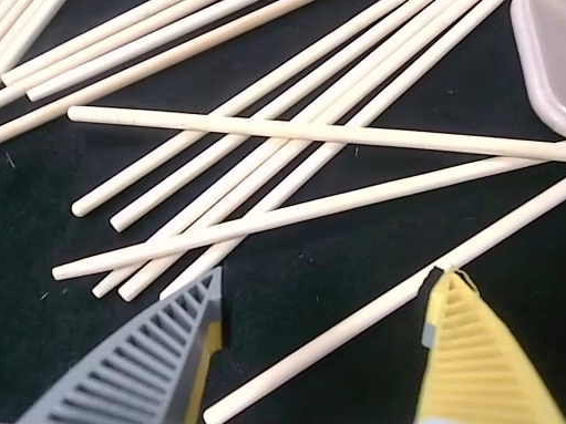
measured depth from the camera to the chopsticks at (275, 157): 178 millimeters
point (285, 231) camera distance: 172 millimeters
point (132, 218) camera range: 173 millimeters
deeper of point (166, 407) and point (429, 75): Point (429, 75)
